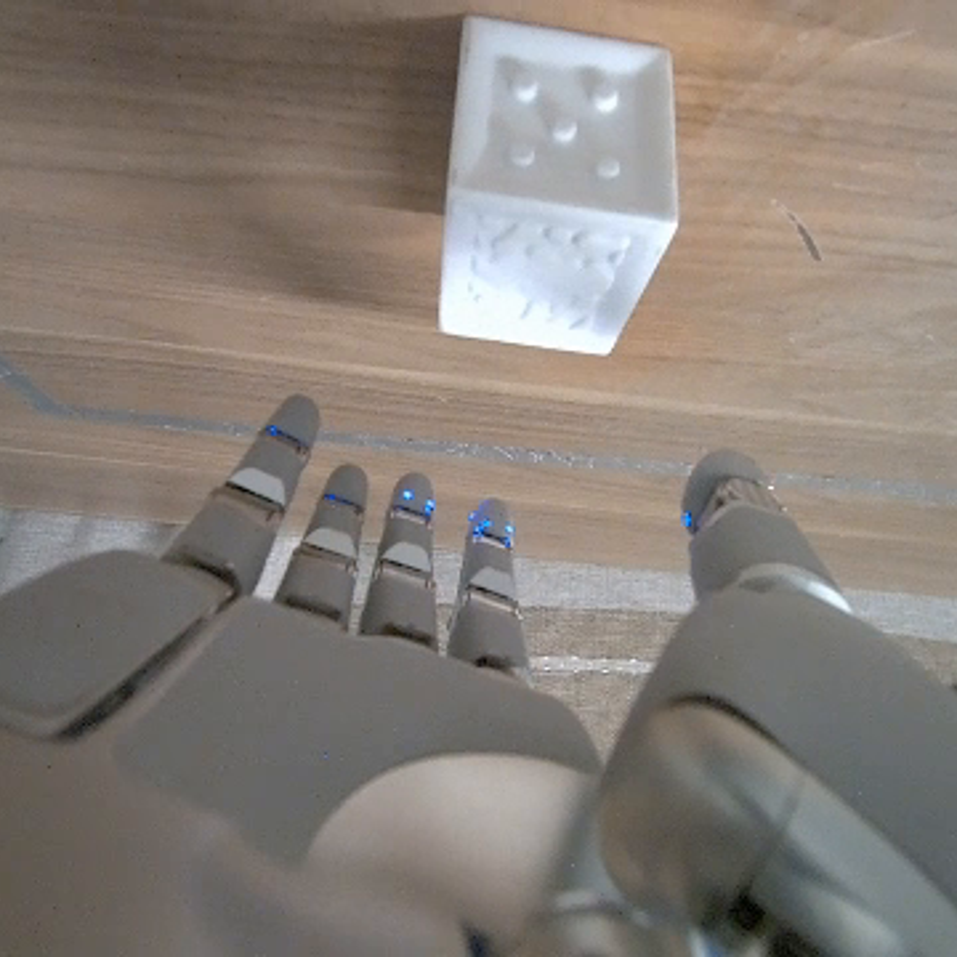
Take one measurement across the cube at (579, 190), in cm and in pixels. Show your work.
Physical span: about 5.1 cm
Opposite edges: (448, 176), (678, 202)
Span in the image = sqrt((678 - 448)^2 + (202 - 176)^2) = 231 px
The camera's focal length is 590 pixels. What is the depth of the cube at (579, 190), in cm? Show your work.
Distance = focal length * physical span / span in the image = 590 * 5.1 / 231 = 13.0 cm
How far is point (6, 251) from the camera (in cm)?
23.7
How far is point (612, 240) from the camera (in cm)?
13.4
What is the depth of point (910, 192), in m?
0.184
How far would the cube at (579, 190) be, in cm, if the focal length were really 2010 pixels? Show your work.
Distance = focal length * physical span / span in the image = 2010 * 5.1 / 231 = 44.4 cm
